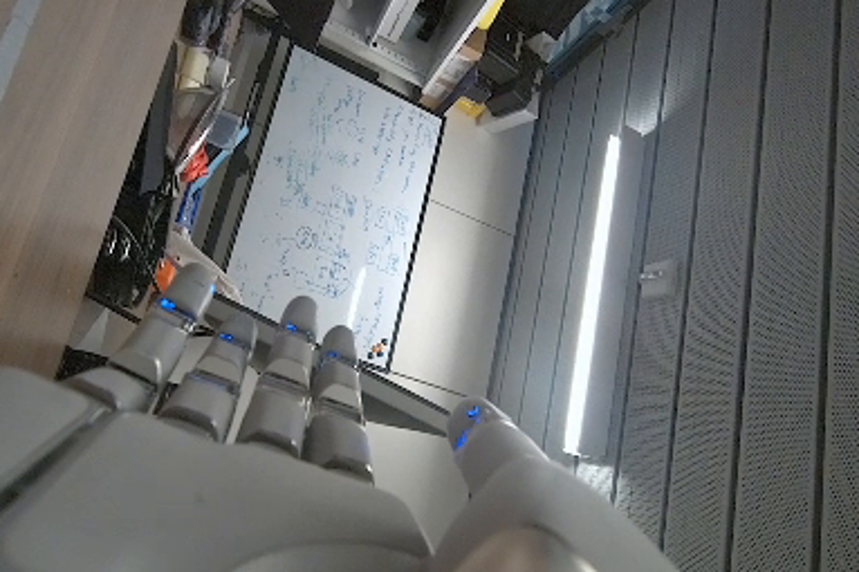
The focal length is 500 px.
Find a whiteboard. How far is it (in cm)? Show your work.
Position in the image: (324, 243)
Edge pixels: (254, 181), (417, 230)
Size in the image = sqrt((417 - 254)^2 + (230 - 181)^2) = 170 px
Physical size: about 72.9 cm
Depth = focal length * physical size / size in the image = 500 * 72.9 / 170 = 214.4 cm
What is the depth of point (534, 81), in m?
2.52
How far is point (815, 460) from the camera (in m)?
1.17
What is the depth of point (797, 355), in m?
1.26
